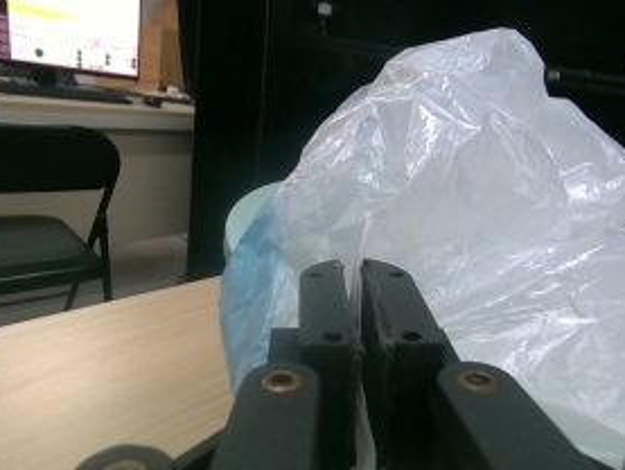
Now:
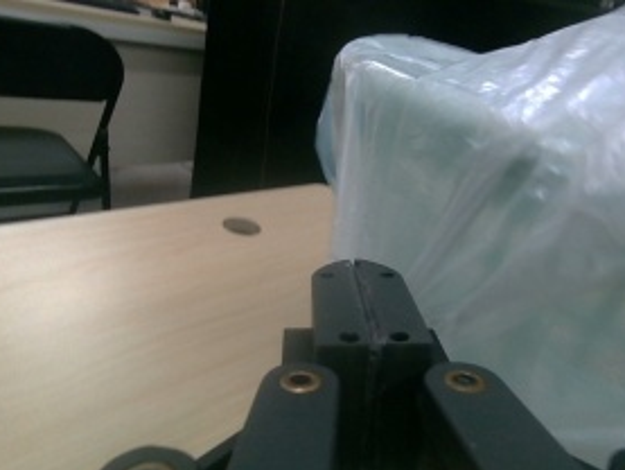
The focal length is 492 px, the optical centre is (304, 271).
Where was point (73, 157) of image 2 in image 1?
[74, 240]
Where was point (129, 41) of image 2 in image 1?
[123, 129]
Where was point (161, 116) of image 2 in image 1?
[155, 193]
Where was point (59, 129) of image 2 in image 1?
[60, 215]
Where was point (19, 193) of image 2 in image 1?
[24, 280]
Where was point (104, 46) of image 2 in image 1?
[101, 141]
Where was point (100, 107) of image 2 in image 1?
[99, 194]
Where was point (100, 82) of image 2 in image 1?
[98, 172]
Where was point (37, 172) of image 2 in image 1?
[41, 259]
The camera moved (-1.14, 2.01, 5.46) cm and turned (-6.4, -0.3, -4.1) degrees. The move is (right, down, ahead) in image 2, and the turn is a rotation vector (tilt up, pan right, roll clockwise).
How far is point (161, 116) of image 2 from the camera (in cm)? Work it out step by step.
Same point in image 1: (155, 193)
Lens distortion: small
With the camera's turn undone = (155, 193) rotated by (6.4, 0.3, 4.1) degrees = (162, 125)
Shift in y = 125 − 116 = 9 px, too small to triangulate
Depth ≈ 181.3 cm
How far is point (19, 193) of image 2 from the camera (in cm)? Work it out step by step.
Same point in image 1: (24, 280)
Lens distortion: small
With the camera's turn undone = (24, 280) rotated by (6.4, 0.3, 4.1) degrees = (28, 205)
Shift in y = 205 − 193 = 12 px
Pixels from centre = 205 − 271 = -66 px
Depth = (focal length × move down − pixels from centre × move ahead) / shift = (492 × 2.01 − (-66) × 5.46) / 12 = (988.92 − (-360.36)) / 12 = 1349.28 / 12 = 112.4 cm
